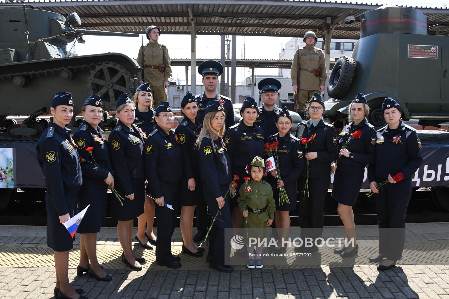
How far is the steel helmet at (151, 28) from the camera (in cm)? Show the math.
Edges: (145, 33), (159, 28)
Actual size ≈ 30.9 cm
Apparent size = sqrt((159 - 145)^2 + (33 - 28)^2) = 15 px
Focal length ≈ 330 px
Distance from the camera = focal length * actual size / apparent size = 330 * 30.9 / 15 = 679.8 cm
